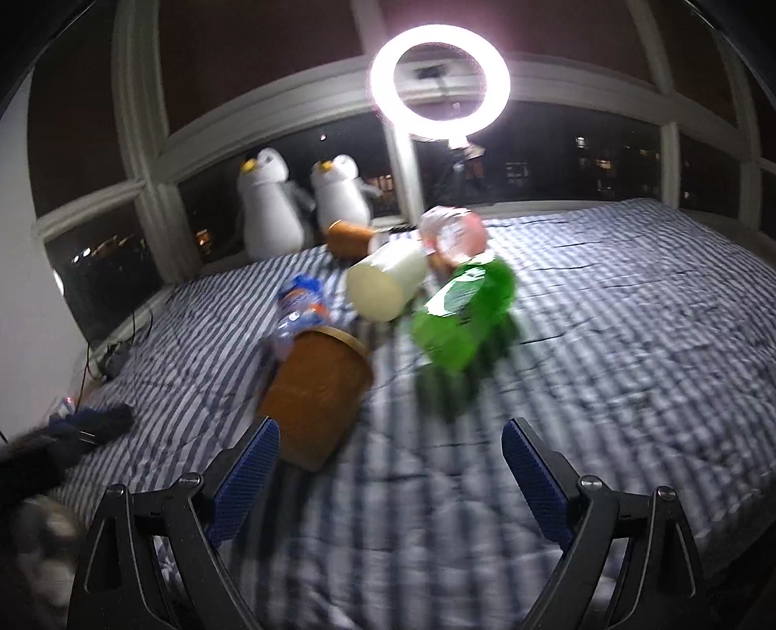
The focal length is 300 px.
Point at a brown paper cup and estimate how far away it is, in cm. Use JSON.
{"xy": [316, 392], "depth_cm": 18.5}
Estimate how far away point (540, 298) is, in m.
0.325
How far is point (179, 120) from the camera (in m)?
0.524
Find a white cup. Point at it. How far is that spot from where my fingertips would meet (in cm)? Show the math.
Where the fingertips would meet: at (392, 417), depth ≈ 12.9 cm
White cup: at (381, 283), depth ≈ 31.9 cm
Forward = object depth − fingertip depth = 31.9 − 12.9 = 19.0 cm
Right of the fingertips ≈ -1.0 cm
Down from the fingertips ≈ -9.3 cm
Distance = √(forward² + right² + down²) = √(19.0² + (-1.0)² + (-9.3)²) = 21.2 cm
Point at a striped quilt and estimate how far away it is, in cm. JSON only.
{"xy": [634, 351], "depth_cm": 22.0}
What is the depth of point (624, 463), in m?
0.143
